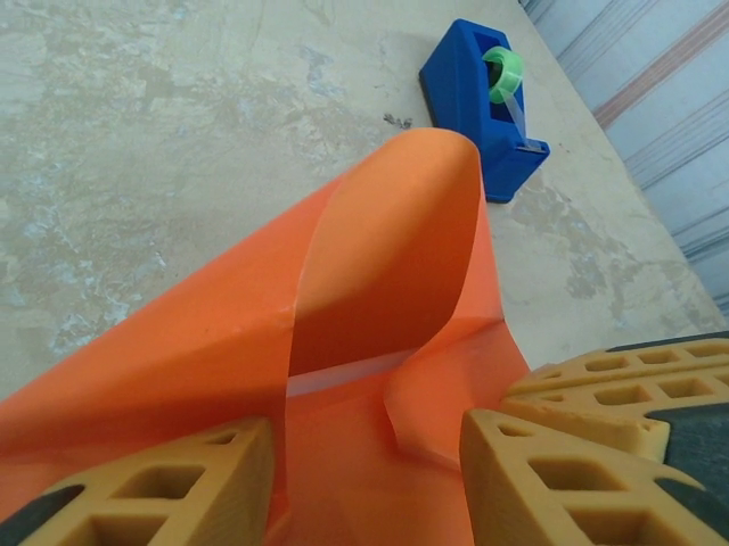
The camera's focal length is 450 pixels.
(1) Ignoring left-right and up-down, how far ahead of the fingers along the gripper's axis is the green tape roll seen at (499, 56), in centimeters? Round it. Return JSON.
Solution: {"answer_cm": 35}
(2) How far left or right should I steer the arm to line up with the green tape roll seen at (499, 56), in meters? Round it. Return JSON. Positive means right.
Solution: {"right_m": 0.12}
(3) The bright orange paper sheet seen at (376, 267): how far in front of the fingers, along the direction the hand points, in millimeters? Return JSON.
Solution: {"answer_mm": 16}
